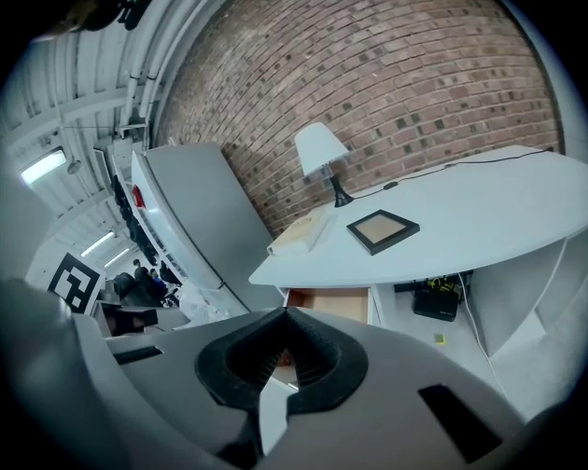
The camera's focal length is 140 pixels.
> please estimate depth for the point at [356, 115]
approx. 50.9 cm
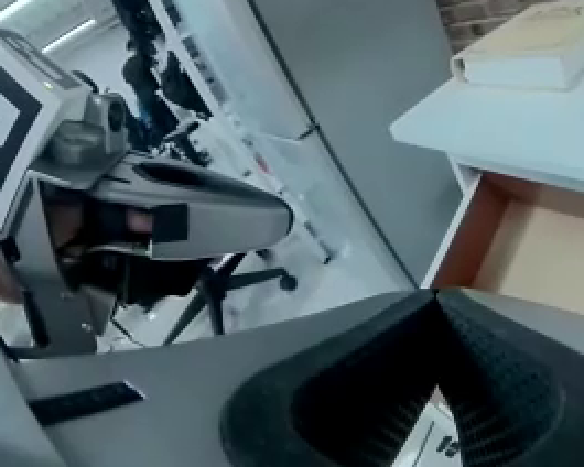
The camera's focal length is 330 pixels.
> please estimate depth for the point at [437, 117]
approx. 33.5 cm
